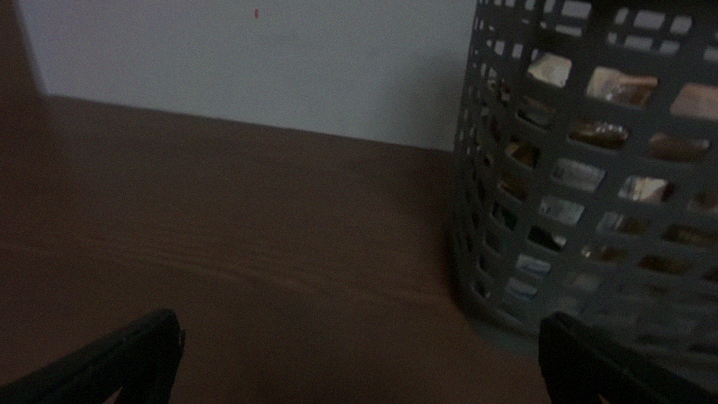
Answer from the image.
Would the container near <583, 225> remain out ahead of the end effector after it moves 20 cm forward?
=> no
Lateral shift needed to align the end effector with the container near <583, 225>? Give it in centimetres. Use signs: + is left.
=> -12.5
